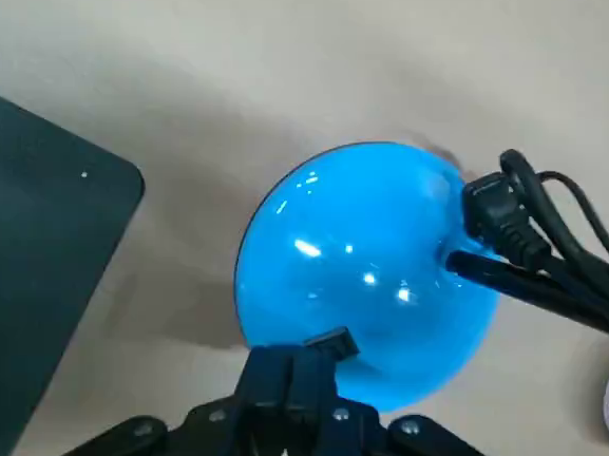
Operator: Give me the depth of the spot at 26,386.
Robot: Maybe 179 millimetres.
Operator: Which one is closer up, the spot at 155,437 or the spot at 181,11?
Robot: The spot at 155,437.
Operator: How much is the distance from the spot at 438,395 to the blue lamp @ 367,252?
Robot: My estimate is 99 millimetres.
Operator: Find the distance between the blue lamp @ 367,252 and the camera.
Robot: Around 198 millimetres.
